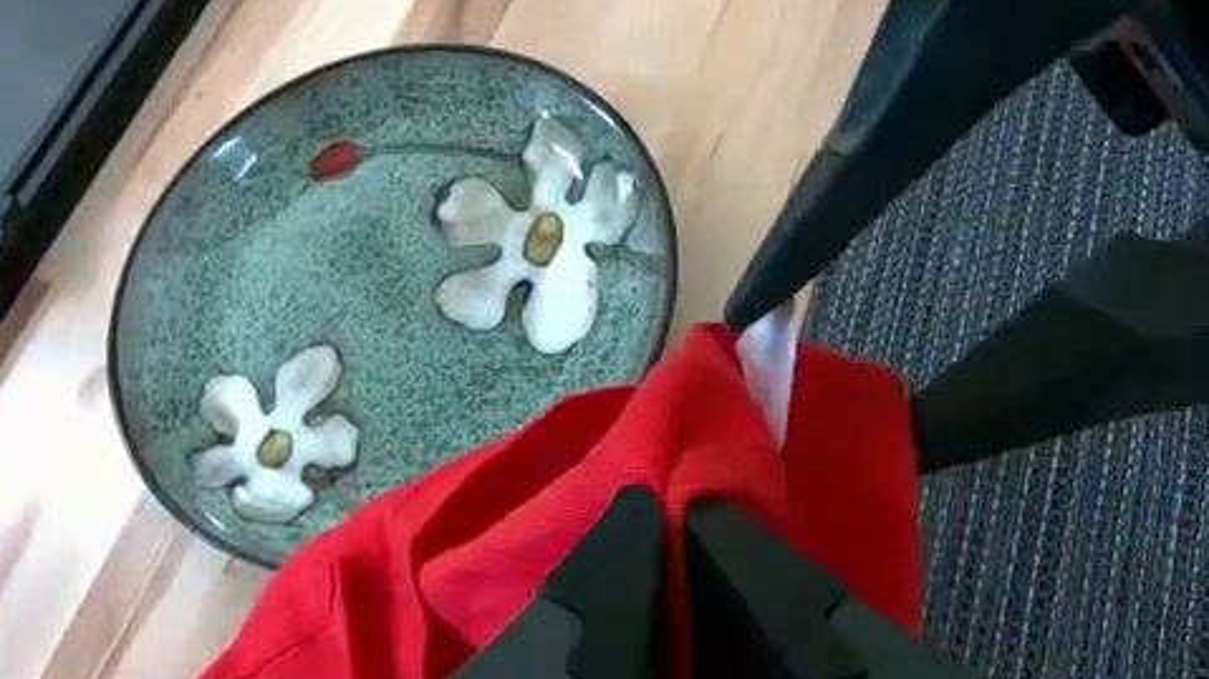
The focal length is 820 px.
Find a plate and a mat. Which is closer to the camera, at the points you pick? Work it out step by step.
Plate: pixel (324, 296), depth ≈ 31.2 cm
Mat: pixel (1091, 523), depth ≈ 25.3 cm
Depths: 25.3 < 31.2
Closer to the camera: mat
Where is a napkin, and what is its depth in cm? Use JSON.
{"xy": [533, 523], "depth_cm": 12.9}
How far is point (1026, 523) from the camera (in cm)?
25.6
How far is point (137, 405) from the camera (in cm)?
29.3
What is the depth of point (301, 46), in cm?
37.6
